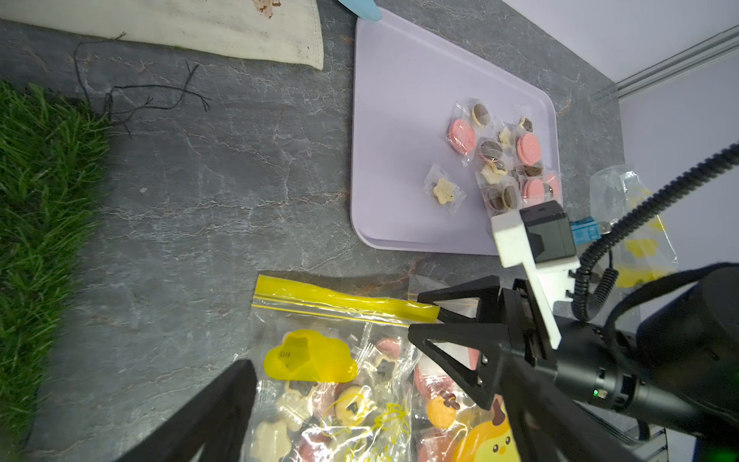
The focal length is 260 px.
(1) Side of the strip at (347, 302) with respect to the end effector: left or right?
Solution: Left, no doubt.
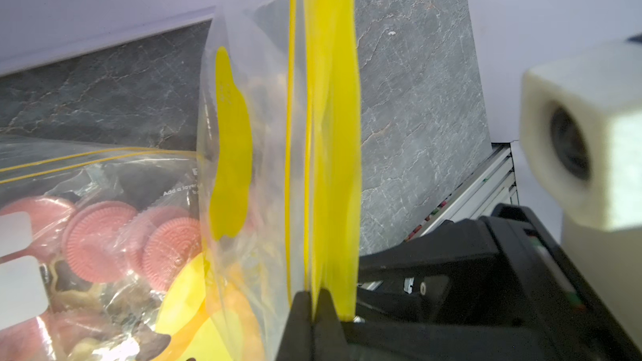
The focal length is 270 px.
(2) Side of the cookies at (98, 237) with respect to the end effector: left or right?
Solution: Left, no doubt.
